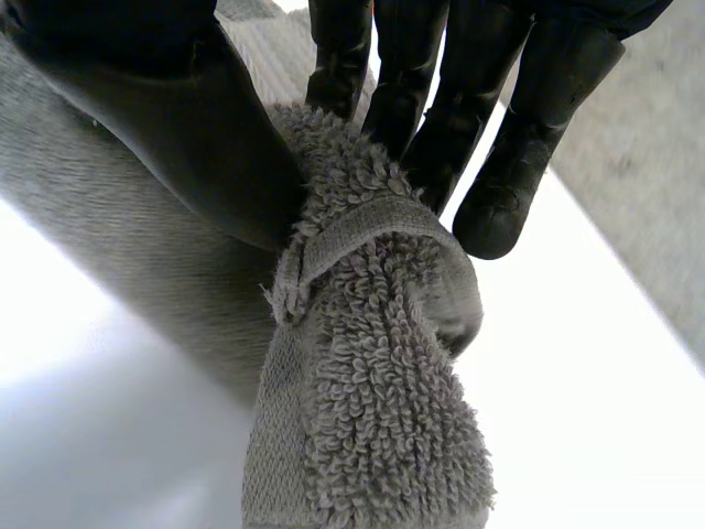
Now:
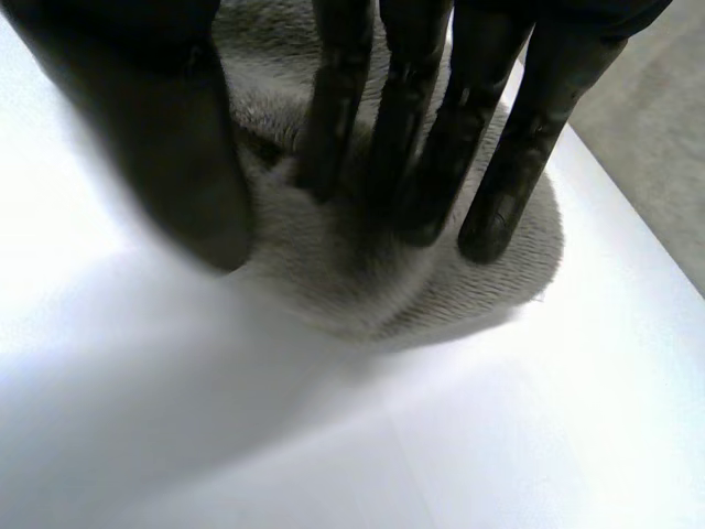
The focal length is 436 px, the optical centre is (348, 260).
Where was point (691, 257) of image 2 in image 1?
[599, 210]
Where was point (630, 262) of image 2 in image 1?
[541, 217]
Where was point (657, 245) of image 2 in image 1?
[569, 200]
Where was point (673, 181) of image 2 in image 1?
[582, 140]
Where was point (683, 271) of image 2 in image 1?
[593, 223]
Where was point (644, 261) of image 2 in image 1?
[556, 216]
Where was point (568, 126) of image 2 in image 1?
hidden
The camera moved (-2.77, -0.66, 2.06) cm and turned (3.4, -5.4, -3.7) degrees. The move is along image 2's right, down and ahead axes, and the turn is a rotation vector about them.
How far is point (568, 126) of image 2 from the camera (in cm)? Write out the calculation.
In image 1: hidden, so can't triangulate
Depth by eye: about 62.3 cm
